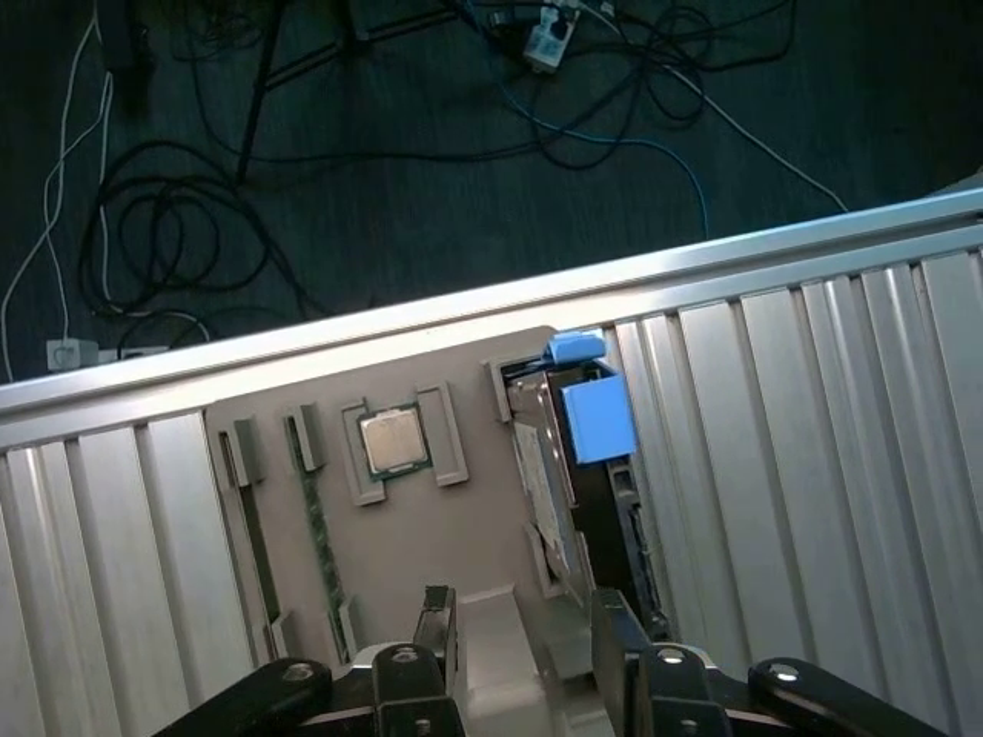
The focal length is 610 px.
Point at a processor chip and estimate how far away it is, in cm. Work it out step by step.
Position in the image: (393, 441)
Endpoints: (386, 411), (401, 473)
Span in the image = √((401 − 386)² + (473 − 411)²) = 64 px
Physical span ≈ 3.6 cm
Depth = focal length × physical span / span in the image = 610 × 3.6 / 64 = 34.3 cm
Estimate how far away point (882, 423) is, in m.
0.373
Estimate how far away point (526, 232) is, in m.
1.209
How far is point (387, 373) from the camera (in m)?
0.349
